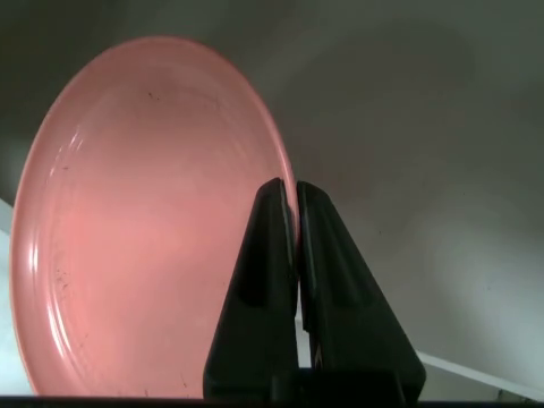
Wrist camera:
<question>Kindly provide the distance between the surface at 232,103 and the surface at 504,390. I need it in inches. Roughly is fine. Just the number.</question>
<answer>7</answer>
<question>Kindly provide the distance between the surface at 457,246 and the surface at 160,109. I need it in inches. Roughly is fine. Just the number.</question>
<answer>7</answer>
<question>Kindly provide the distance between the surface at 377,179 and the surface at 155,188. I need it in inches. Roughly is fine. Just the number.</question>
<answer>6</answer>
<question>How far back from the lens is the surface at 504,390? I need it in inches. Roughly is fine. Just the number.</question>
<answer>7</answer>
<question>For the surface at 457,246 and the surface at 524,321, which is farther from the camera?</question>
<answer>surface at 457,246</answer>
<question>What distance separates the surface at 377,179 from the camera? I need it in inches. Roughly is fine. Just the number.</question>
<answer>10</answer>
